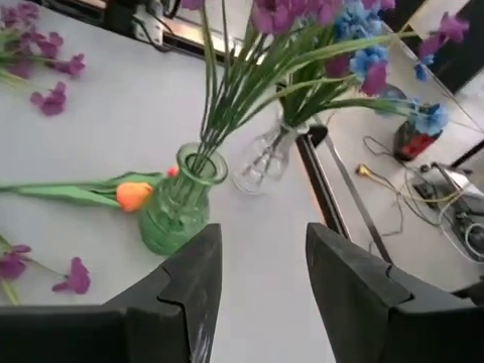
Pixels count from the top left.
the green vase lateral position vs fingertips (millimetres; count right as positive)	-72
remaining stroke from the jaw tips to the green vase (millimetres)	201
